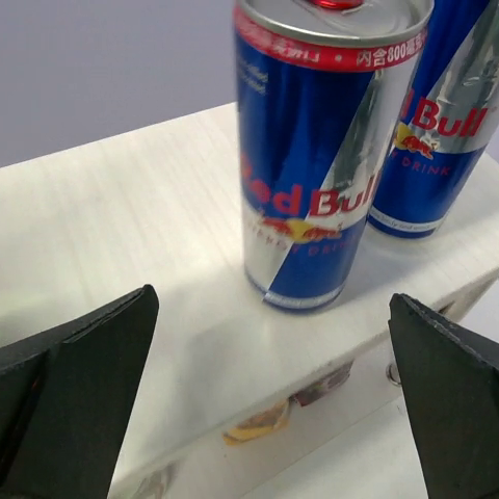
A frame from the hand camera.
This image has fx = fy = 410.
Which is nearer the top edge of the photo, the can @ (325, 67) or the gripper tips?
the can @ (325, 67)

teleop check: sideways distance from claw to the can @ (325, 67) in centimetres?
right 1.4 centimetres

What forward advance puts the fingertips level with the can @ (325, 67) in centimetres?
1.2 centimetres

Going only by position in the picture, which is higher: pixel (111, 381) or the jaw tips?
the jaw tips

